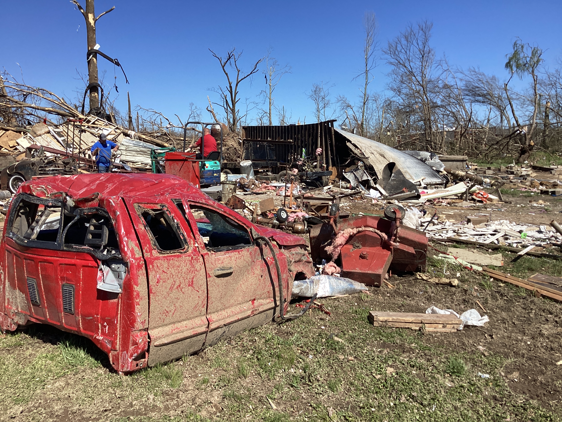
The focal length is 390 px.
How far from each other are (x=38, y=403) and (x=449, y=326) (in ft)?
13.8

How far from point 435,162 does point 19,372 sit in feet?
67.3

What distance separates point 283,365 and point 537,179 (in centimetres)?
2221

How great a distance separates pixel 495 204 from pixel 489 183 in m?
4.87

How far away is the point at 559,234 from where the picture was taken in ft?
30.1

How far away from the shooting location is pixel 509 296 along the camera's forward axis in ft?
19.1

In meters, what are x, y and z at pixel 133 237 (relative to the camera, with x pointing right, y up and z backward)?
(-1.20, -0.22, -3.19)

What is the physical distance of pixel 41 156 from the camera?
13758 mm

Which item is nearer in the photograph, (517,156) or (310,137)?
(310,137)

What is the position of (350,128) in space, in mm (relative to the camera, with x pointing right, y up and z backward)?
(6029, 7135, -34031)

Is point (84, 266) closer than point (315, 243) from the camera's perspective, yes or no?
Yes

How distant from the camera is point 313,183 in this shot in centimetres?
1808

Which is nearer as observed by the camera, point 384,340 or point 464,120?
point 384,340

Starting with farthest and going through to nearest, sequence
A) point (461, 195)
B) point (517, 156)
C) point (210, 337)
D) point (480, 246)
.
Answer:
point (517, 156), point (461, 195), point (480, 246), point (210, 337)

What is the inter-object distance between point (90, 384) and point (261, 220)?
21.8 ft

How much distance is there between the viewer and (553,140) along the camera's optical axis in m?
32.2

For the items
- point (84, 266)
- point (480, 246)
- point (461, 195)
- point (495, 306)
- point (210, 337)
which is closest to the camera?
point (84, 266)

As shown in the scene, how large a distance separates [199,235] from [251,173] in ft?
47.8

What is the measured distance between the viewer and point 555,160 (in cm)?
2859

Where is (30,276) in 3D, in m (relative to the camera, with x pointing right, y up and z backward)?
(-2.17, -0.57, -3.40)

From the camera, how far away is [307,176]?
17656mm

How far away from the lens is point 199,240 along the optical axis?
12.2ft

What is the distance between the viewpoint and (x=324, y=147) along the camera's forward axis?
20047 millimetres
